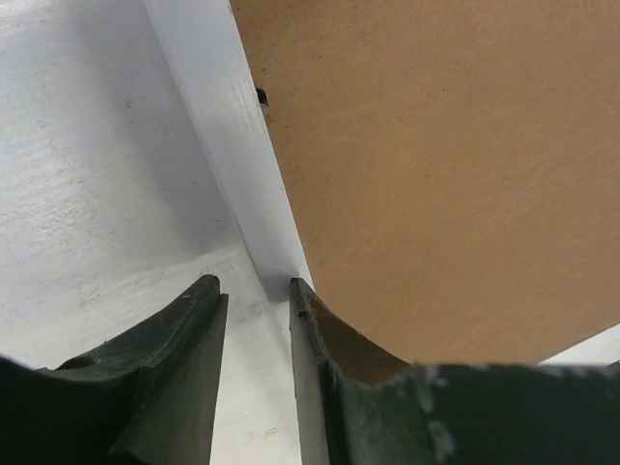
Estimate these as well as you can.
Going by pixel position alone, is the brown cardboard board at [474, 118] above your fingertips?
Yes
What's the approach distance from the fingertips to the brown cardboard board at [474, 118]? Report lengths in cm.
About 4.8 cm
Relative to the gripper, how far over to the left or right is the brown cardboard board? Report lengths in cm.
Right: 7.9 cm
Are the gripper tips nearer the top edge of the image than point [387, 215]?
No
